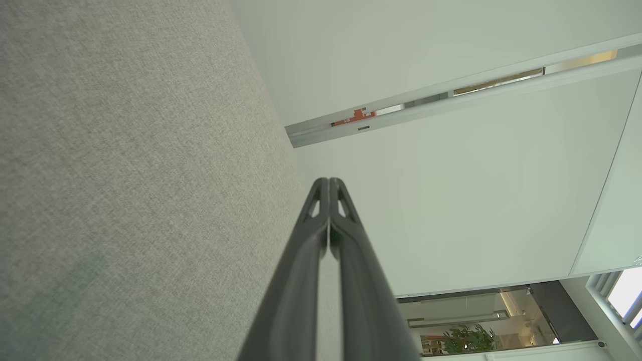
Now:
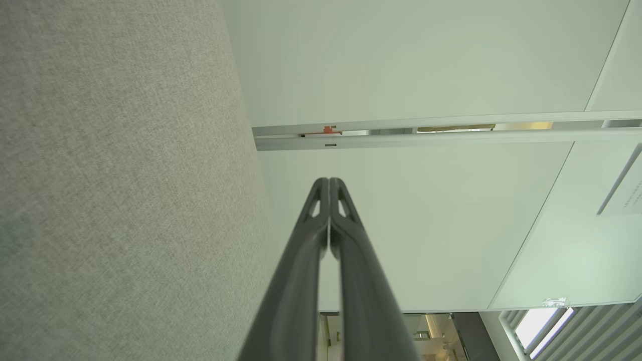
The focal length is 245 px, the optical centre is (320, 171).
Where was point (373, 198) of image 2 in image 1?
[418, 174]
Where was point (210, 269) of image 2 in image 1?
[264, 254]
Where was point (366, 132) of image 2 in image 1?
[399, 107]
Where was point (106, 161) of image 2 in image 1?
[155, 159]
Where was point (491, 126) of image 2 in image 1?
[541, 70]
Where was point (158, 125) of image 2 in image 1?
[194, 124]
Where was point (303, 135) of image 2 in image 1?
[335, 124]
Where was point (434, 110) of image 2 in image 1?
[468, 67]
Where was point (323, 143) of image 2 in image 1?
[355, 127]
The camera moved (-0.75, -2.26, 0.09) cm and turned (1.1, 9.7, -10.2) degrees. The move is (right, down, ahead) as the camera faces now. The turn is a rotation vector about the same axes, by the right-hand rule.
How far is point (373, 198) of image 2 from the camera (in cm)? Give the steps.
In image 1: (418, 174)
Lens distortion: small
With the camera's turn undone = (418, 174) rotated by (-1.1, -9.7, 10.2) degrees = (370, 191)
Parallax in y = 191 - 198 = -7 px, too small to triangulate
Depth ≈ 85.3 cm
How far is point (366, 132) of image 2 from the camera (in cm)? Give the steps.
In image 1: (399, 107)
Lens distortion: small
With the camera's turn undone = (399, 107) rotated by (-1.1, -9.7, 10.2) degrees = (364, 125)
Parallax in y = 125 - 132 = -7 px, too small to triangulate
Depth ≈ 74.8 cm
